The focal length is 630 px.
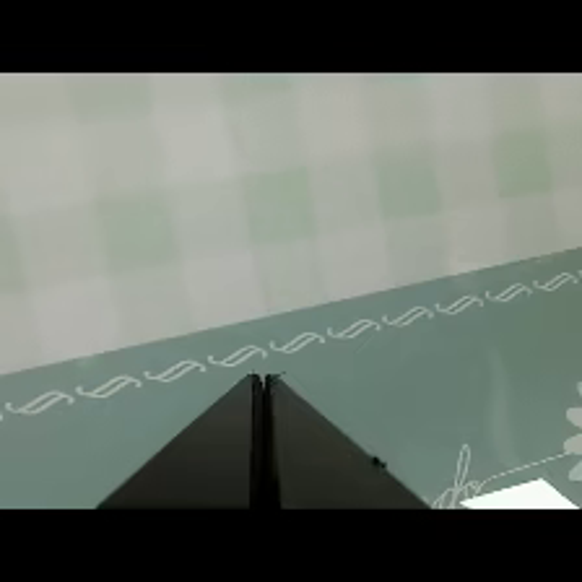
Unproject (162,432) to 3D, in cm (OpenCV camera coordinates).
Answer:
(-5.8, 7.0, 33.4)

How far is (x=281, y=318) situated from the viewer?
0.35m

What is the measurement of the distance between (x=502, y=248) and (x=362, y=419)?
0.14 meters

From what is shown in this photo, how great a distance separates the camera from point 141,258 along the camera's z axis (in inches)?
12.80

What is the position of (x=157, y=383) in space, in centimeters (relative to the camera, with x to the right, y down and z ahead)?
(-6.1, 4.4, 33.2)

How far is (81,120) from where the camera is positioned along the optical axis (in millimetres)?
312

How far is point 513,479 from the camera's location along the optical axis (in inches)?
15.61

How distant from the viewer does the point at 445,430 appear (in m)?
0.38

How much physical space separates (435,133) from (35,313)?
245 millimetres

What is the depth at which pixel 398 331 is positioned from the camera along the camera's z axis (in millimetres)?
369

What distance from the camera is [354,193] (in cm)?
35.6

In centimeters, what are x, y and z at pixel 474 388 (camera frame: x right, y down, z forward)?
(12.5, 5.4, 38.5)

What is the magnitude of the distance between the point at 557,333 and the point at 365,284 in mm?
138

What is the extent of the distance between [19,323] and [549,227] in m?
0.32

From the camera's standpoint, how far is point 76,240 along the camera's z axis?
31.6 cm

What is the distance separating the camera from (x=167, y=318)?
331 millimetres

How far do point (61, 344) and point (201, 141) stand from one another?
12.8 centimetres

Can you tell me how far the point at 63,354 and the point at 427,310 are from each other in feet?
0.68
